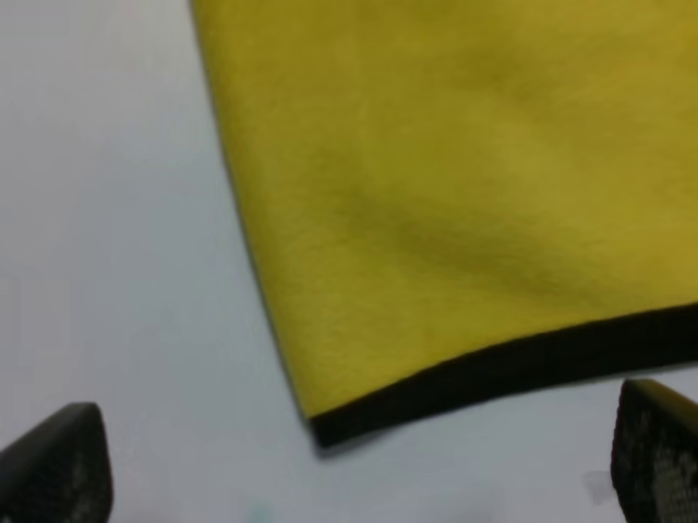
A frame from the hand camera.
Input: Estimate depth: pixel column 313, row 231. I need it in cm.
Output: 18.9
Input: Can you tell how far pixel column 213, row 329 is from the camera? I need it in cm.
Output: 18.3
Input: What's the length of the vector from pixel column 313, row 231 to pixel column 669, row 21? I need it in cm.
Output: 12.2
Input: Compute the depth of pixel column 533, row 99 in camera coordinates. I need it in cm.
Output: 19.6
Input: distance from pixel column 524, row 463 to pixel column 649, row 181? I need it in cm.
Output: 9.1
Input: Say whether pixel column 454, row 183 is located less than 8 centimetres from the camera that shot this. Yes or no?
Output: no
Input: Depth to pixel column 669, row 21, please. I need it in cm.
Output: 19.8
